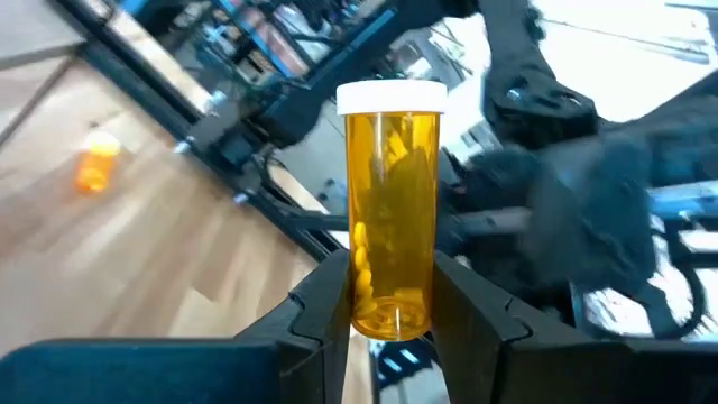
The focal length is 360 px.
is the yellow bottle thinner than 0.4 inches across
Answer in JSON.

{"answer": false}

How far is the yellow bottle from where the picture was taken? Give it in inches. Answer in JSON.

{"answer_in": 3.5}

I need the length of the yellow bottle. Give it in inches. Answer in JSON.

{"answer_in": 2.6}

